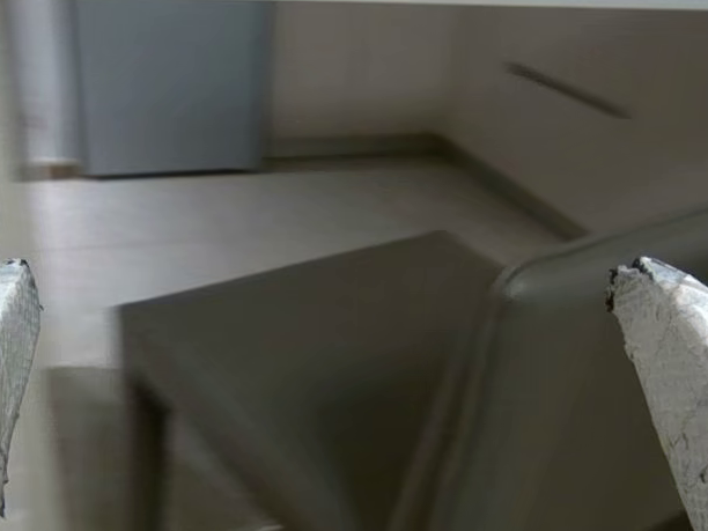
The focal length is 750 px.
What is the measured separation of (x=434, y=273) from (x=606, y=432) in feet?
1.36

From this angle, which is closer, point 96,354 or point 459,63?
point 96,354

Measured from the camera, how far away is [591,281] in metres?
0.33

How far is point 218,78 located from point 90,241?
74.3 centimetres

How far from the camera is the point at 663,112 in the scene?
1.90 m

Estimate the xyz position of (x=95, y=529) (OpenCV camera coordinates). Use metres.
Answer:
(-0.413, 0.422, 1.136)

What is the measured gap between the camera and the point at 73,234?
6.714 ft

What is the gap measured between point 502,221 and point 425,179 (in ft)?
1.24

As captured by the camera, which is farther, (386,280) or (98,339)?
(98,339)

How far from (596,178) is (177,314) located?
5.539 feet

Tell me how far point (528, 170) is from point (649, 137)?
0.51m

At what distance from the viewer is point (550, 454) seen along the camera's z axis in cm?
36.9

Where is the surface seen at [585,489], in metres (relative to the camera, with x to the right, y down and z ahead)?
(0.127, 0.124, 0.422)

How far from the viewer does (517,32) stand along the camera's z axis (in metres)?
2.41

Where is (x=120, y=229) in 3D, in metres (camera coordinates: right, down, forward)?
(-0.670, -0.103, 2.107)

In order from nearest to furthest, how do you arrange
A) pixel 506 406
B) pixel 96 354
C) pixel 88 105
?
1. pixel 506 406
2. pixel 96 354
3. pixel 88 105

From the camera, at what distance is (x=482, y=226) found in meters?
2.38

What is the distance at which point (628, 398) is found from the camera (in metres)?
0.40

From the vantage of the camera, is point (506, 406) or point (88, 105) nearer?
point (506, 406)

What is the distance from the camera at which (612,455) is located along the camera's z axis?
16.65 inches

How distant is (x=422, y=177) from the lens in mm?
2711

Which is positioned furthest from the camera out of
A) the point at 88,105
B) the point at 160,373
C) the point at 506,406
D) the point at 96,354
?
the point at 88,105

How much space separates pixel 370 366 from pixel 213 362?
13.2cm
